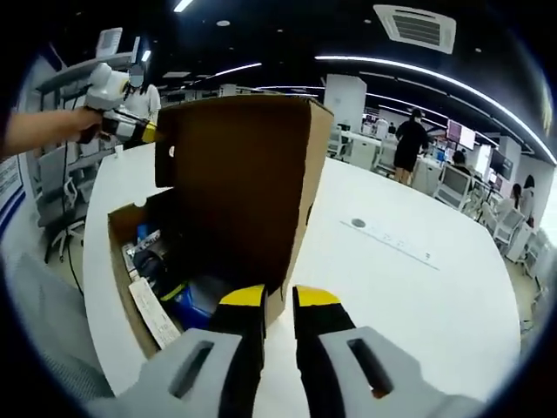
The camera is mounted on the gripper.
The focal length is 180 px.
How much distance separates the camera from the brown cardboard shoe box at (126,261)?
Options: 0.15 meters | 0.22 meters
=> 0.22 meters
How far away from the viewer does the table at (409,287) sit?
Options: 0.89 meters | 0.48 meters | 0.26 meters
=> 0.26 meters
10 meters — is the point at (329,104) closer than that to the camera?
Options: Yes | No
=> Yes
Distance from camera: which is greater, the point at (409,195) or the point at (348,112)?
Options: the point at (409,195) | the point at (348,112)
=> the point at (348,112)
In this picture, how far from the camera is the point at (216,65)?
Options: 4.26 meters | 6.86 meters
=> 4.26 meters
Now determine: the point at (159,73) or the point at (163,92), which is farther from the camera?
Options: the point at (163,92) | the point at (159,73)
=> the point at (163,92)
